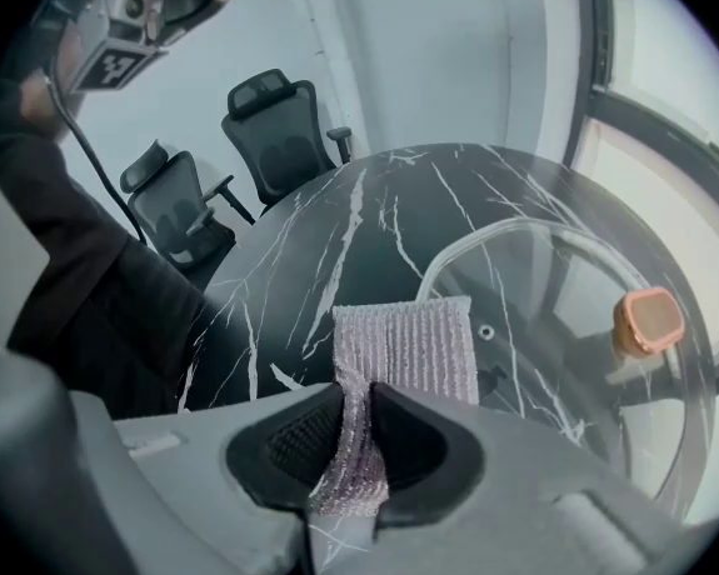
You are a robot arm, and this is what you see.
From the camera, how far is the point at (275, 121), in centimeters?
73.7 cm
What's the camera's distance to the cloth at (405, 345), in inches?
4.6 in
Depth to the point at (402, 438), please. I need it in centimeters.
7.3 cm
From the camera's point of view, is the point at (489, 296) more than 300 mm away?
no
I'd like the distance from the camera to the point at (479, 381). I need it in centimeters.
10.5 cm
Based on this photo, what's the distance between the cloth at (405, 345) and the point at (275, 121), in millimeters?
1179 mm
